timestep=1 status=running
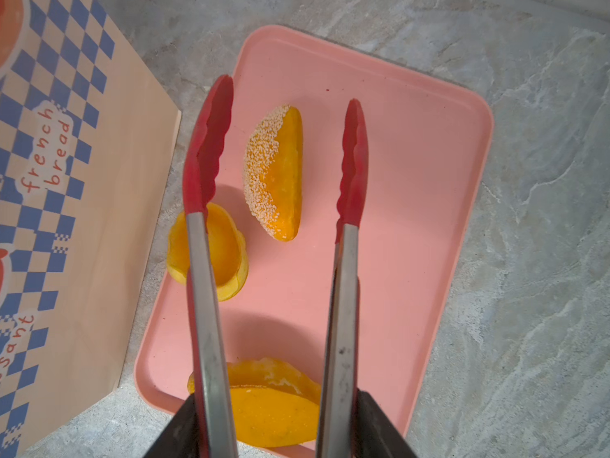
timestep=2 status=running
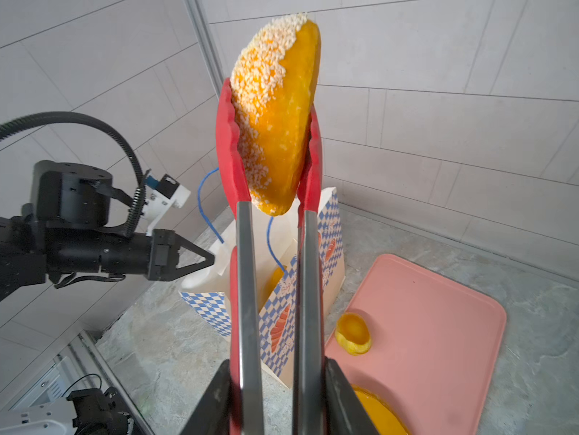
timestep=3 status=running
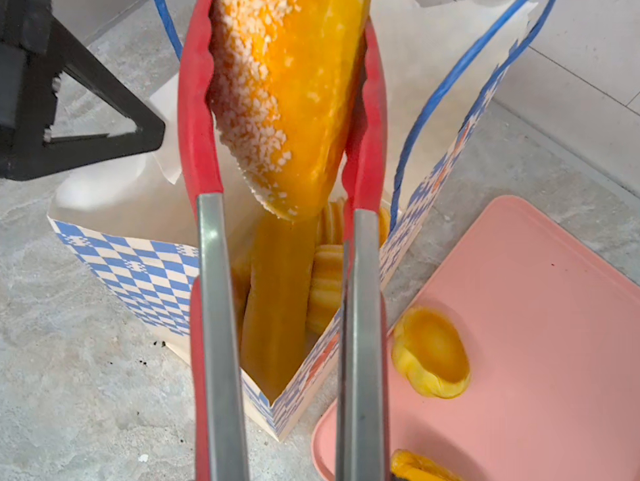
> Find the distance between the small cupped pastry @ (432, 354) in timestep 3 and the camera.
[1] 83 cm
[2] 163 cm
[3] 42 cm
3
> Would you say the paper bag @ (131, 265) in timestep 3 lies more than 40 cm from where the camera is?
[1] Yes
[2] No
2
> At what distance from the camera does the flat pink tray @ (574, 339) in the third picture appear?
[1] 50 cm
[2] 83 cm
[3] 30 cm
1
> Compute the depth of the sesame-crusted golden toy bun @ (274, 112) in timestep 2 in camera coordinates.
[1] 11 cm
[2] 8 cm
1
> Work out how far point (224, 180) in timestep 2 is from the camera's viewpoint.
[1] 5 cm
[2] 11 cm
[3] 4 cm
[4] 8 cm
2
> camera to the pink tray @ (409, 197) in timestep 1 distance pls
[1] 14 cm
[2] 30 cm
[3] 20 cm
2
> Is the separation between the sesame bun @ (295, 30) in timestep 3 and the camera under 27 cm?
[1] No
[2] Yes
2
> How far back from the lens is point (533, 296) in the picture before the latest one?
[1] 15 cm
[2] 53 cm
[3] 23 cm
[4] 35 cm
2
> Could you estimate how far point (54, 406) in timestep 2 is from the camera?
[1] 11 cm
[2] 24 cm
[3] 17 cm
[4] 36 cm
4
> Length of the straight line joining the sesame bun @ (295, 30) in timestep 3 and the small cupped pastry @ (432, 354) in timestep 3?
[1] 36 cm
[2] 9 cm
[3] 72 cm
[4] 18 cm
1
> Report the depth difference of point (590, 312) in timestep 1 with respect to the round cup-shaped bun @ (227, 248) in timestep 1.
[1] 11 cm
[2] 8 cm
2
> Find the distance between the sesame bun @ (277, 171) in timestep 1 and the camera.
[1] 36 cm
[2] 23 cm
2
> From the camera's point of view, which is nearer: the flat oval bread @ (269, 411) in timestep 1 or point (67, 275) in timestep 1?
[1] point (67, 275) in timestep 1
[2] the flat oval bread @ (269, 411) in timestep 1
1
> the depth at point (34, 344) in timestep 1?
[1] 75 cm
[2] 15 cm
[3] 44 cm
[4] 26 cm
2
